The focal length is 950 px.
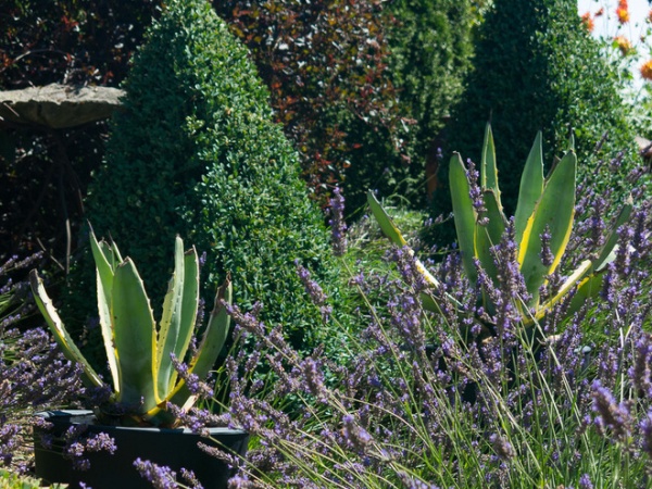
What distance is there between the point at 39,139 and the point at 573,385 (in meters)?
4.12

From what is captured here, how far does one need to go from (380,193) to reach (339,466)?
6.12m

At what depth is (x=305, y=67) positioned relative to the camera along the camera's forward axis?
628 cm

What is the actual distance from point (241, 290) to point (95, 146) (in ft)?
8.47

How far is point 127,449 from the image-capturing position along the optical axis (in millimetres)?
2971

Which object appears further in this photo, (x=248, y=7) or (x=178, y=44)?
(x=248, y=7)

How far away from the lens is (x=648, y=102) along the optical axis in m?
11.2

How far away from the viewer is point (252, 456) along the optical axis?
2842 millimetres

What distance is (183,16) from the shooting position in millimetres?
4188

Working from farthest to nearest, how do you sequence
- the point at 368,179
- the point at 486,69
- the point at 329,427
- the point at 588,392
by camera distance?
the point at 368,179 → the point at 486,69 → the point at 329,427 → the point at 588,392

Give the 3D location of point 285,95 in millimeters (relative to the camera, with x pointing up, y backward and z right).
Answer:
(999, -6340, -272)

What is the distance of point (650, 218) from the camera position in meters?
3.35

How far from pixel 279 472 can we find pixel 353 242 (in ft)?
9.97

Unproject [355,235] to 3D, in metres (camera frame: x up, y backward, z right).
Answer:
(0.06, -6.12, 0.19)

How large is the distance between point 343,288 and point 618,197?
1985 mm

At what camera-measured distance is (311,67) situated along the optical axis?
6246 millimetres

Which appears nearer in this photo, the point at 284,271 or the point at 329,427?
the point at 329,427

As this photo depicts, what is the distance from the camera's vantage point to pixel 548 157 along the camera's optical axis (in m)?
5.66

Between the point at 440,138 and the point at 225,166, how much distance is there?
4794 mm

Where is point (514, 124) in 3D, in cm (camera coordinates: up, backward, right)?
(74, -586, 117)

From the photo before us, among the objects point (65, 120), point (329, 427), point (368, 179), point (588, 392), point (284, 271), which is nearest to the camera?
point (588, 392)

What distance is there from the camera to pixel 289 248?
3.92 m
